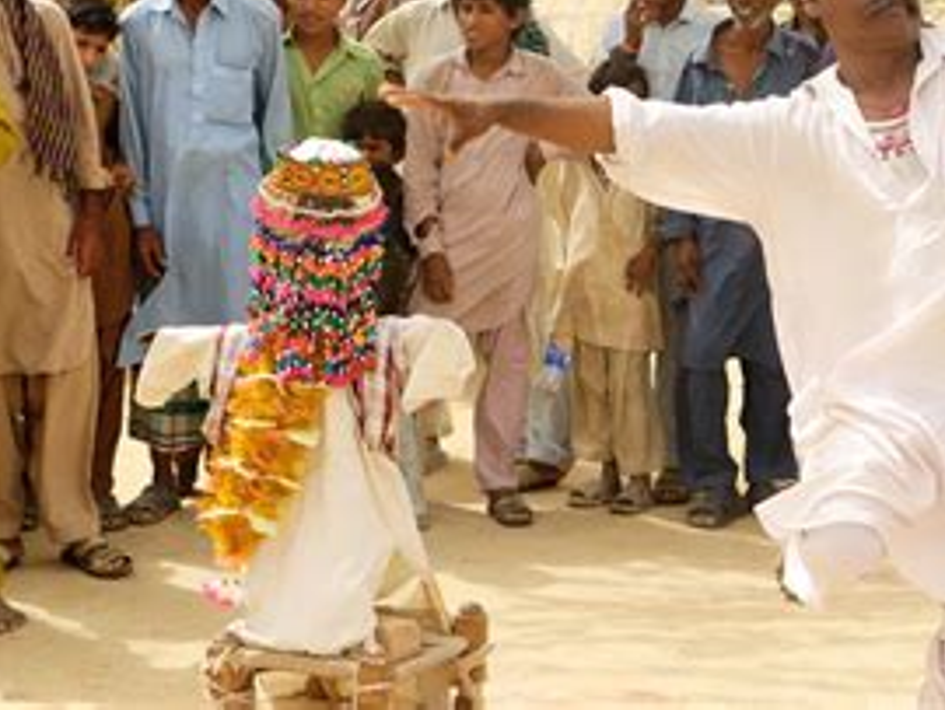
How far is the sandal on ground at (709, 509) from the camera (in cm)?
879.7
